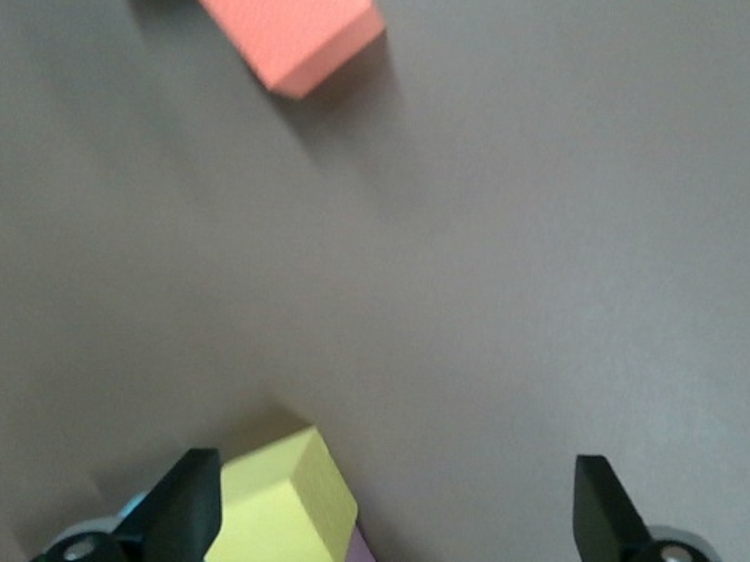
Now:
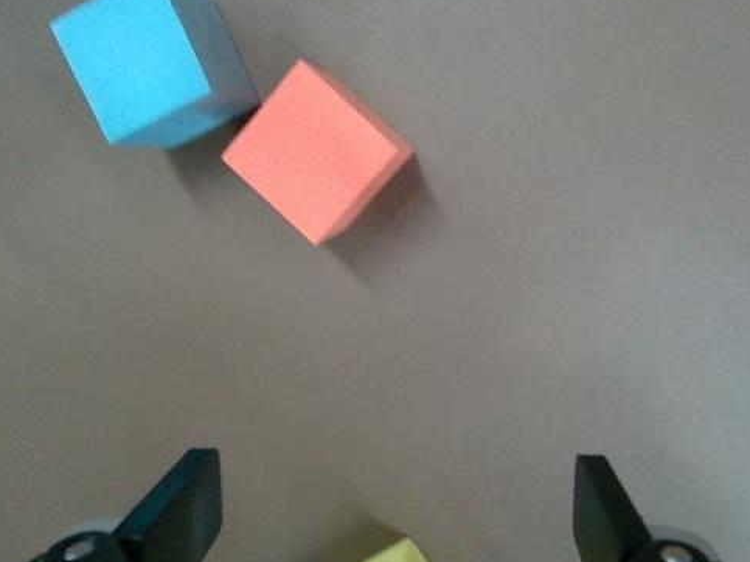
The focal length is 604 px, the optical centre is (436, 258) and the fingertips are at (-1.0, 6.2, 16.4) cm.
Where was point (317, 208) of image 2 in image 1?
[280, 44]
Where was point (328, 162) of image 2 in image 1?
out of view
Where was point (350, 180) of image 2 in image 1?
[318, 22]
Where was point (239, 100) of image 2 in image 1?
out of view
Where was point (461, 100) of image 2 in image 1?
out of view
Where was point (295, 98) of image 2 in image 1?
out of view
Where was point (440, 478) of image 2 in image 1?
[357, 369]
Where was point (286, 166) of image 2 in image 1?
out of view
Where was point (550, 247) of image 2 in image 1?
[506, 151]
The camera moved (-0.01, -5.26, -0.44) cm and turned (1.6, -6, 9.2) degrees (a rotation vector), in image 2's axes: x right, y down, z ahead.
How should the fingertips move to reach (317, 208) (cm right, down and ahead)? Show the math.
Match in image 1: (280, 44)
Lens distortion: small
Corrected for the turn = (280, 44) rotated by (-1.6, 6, -9.2) degrees = (317, 89)
Disparity in y = 89 - 208 = -119 px
Pixels from centre = 89 - 258 = -169 px
Depth = (focal length · move down - pixels from centre · move ahead) / disparity = (604 · (-5.26) - (-169) · (-0.44)) / (-119) = (-3177.04 - 74.36) / (-119) = -3251.4 / (-119) = 27.3 cm
Right of the camera = (x - centre x) · depth / focal length = (317 - 436) · 27.3 / 604 = -5.4 cm
Down from the camera = (y - centre y) · depth / focal length = (208 - 258) · 27.3 / 604 = -2.3 cm
Offset = (right, down, depth) - fingertips = (-5.4, -2.3, 27.3) - (-1.0, 6.2, 16.4) = (-4.4, -8.5, 10.9) cm
Between the fingers? no
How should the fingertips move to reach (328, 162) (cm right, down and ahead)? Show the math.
Match in image 1: out of view, so can't triangulate
Estimated depth ≈ 27.4 cm
Right of the camera = (x - centre x) · depth / focal length = (328 - 436) · 27.4 / 604 = -4.9 cm
Down from the camera = (y - centre y) · depth / focal length = (162 - 258) · 27.4 / 604 = -4.4 cm
Offset = (right, down, depth) - fingertips = (-4.9, -4.4, 27.4) - (-1.0, 6.2, 16.4) = (-3.9, -10.6, 11.0) cm
Between the fingers? no
